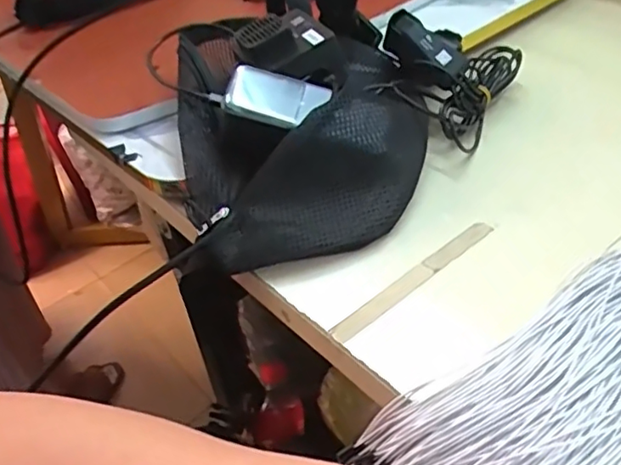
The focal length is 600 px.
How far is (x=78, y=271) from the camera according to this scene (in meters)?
1.490

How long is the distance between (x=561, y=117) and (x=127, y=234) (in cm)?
120.7

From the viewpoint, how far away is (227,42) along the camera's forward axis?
53.9cm

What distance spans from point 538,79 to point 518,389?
356mm

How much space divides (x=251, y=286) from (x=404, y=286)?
102mm

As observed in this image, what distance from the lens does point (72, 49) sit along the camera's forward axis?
58.6 centimetres

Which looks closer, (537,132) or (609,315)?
(609,315)

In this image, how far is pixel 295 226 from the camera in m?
0.421

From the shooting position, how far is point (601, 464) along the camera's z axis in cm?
28.6

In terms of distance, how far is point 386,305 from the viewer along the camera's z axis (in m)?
0.386

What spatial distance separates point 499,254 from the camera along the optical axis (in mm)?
424

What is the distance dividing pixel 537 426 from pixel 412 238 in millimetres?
163

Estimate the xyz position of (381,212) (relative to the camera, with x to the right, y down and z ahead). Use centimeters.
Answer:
(5.0, -1.4, 42.7)

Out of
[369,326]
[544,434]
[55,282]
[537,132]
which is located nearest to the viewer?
[544,434]

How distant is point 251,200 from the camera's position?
16.47 inches

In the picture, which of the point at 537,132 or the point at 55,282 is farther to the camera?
the point at 55,282

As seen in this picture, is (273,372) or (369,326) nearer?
(369,326)

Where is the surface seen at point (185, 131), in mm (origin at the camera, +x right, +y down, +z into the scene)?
(-95, -78, 459)

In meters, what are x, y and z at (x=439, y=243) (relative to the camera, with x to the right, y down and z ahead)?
(0.091, 0.008, 0.425)

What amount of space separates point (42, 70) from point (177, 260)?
0.903 ft

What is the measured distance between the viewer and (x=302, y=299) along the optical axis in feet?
1.354

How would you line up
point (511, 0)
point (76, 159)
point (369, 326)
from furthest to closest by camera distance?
point (76, 159) > point (511, 0) > point (369, 326)

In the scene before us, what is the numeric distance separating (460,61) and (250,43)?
0.588ft
